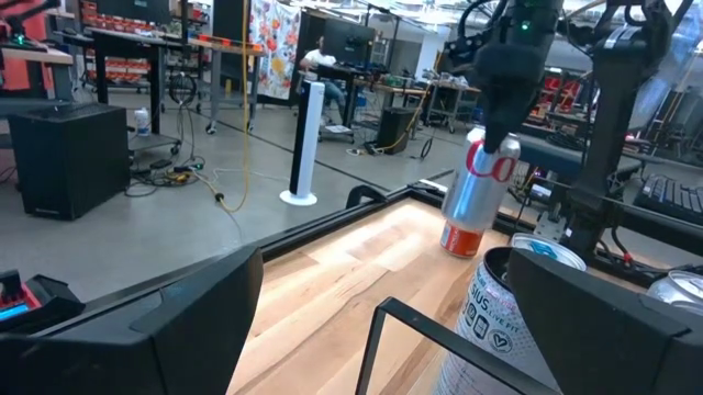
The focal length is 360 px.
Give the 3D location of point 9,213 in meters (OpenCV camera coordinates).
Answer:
(-1.786, 0.066, 1.821)

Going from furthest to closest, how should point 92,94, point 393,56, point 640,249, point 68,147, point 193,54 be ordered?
point 393,56
point 193,54
point 92,94
point 68,147
point 640,249

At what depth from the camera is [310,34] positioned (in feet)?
14.74

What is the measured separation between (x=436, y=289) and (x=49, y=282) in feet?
3.42

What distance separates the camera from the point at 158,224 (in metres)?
1.99

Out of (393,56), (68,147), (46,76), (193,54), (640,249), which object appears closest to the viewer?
(640,249)

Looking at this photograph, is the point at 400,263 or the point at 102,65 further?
the point at 102,65

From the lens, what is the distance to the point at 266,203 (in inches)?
96.70

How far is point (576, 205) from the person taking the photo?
2.190ft

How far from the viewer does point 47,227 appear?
1770 mm

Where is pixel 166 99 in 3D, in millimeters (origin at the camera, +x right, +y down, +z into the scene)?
(-2011, -1085, 3773)

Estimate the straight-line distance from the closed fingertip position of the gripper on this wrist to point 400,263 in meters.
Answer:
0.46

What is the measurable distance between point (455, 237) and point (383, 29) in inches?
189.31

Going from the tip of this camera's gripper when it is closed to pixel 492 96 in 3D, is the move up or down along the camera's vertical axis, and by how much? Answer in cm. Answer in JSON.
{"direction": "up", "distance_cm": 13.1}

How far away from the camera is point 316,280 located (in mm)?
481

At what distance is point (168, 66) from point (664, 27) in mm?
3969

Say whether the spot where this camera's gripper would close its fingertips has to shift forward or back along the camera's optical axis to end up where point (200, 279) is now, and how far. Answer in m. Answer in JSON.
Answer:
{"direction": "back", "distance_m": 0.030}

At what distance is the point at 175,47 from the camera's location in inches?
117.88

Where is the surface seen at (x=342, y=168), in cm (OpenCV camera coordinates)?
(-12.0, -31.2, 343.7)

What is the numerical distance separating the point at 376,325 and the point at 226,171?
2.90 meters

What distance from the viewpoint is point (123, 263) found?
5.314ft

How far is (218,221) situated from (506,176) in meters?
1.99

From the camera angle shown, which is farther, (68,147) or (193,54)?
(193,54)

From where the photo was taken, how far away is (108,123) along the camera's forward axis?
6.720 feet

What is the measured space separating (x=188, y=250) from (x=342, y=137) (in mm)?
2899

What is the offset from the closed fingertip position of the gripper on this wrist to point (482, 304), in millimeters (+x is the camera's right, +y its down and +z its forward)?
(51, 31, 61)
